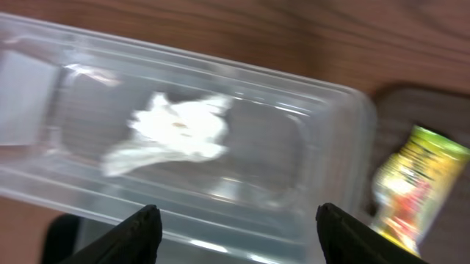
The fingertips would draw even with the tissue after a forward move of 16.9 centimeters.
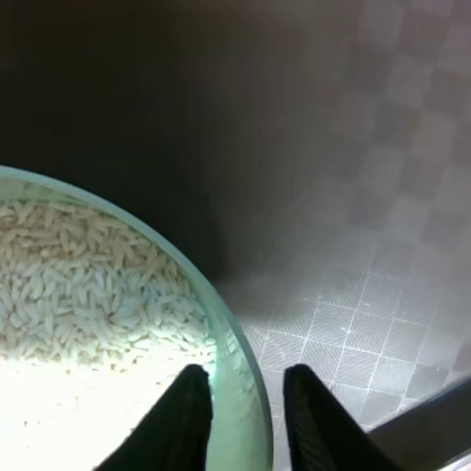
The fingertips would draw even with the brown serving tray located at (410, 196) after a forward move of 4.3 centimeters.
